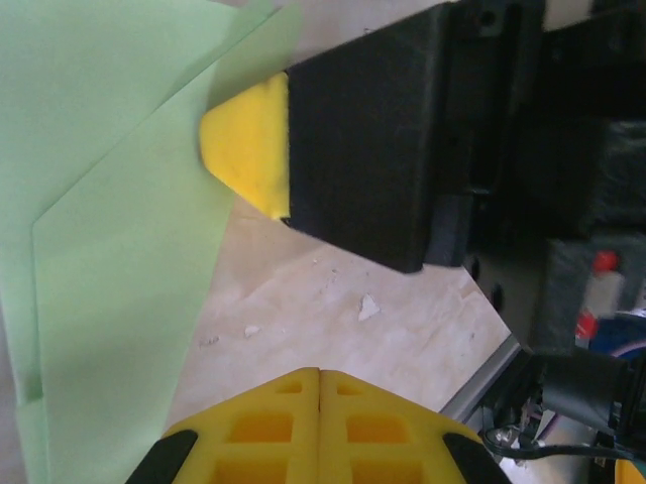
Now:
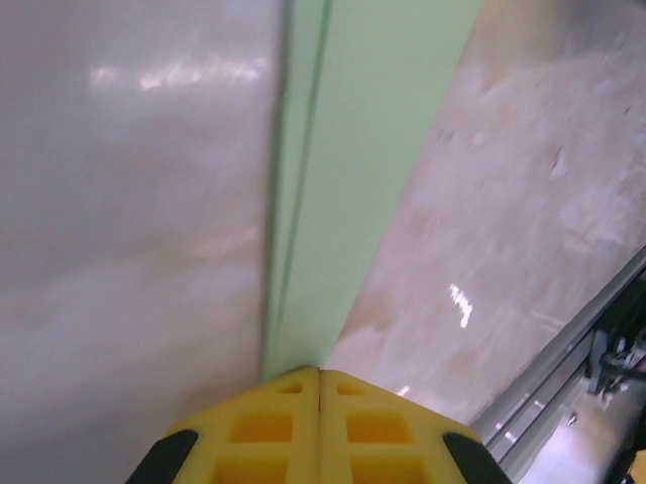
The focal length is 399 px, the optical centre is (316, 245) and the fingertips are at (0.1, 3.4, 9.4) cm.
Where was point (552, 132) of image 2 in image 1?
[346, 290]
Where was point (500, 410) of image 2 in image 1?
out of view
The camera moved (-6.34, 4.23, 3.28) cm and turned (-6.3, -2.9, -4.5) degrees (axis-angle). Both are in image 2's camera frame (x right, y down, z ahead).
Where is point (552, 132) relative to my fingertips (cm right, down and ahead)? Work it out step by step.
Match in image 1: (346, 290)
Lens distortion: small
With the camera's turn undone = (346, 290) rotated by (6.3, 2.9, 4.5) degrees = (364, 249)
Shift in x = 364 - 552 = -188 px
Pixels from centre = 364 - 316 = 48 px
Depth = (focal length * move right - pixels from centre * move ahead) / shift = (399 * (-6.34) - 48 * 3.28) / (-188) = (-2529.66 - 157.44) / (-188) = -2687.1 / (-188) = 14.3 cm
Right of the camera ~ 8.6 cm
Down from the camera ~ -4.1 cm
From the fingertips = (right, down, depth) - fingertips = (8.6, -4.1, 14.3) - (0.1, 3.4, 9.4) = (8.5, -7.5, 4.9) cm
Between the fingers? no
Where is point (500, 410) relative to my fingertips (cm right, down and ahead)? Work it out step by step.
Match in image 1: out of view, so can't triangulate
Depth by eye ~ 18.9 cm
Right of the camera ~ 8.8 cm
Down from the camera ~ 8.0 cm
From the fingertips = (right, down, depth) - fingertips = (8.8, 8.0, 18.9) - (0.1, 3.4, 9.4) = (8.7, 4.6, 9.5) cm
Between the fingers? no
